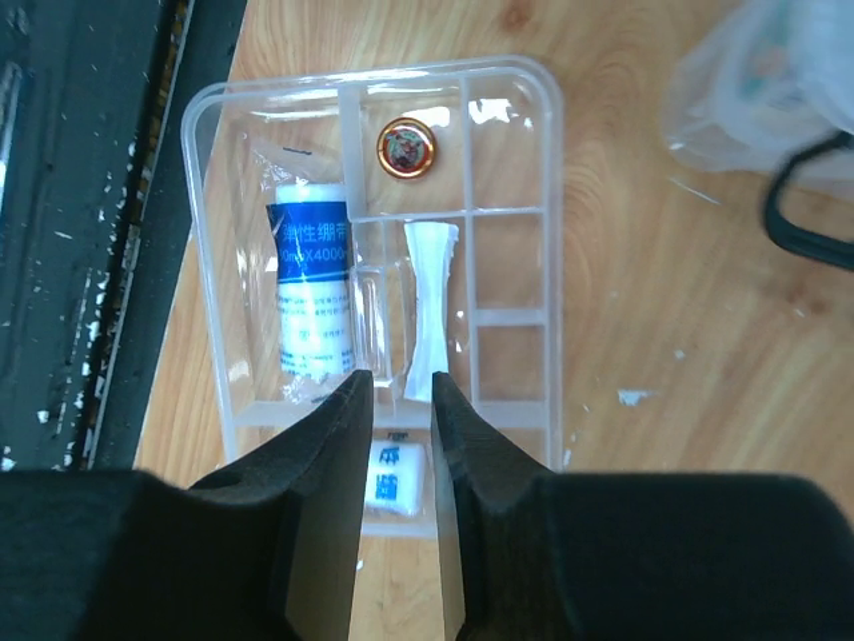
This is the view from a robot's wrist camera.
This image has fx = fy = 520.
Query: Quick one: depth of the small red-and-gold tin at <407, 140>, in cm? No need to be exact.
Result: 23 centimeters
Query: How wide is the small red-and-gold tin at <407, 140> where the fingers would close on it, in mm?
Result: 26 millimeters
